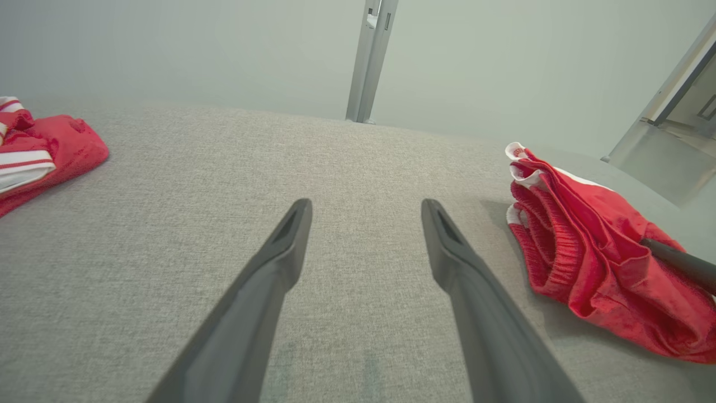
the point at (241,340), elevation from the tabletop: 10.0 cm.
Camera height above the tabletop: 16.7 cm.
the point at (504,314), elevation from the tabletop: 11.1 cm.
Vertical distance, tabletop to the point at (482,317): 10.8 cm.
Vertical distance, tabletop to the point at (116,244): 0.0 cm.
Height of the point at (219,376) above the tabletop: 10.1 cm.
